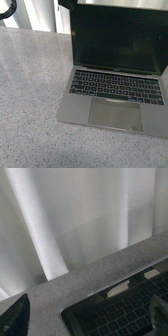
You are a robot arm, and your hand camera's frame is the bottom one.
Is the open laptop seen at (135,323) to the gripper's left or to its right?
Right, as far as I can tell.
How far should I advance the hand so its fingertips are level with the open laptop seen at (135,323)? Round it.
It's 0.18 m.
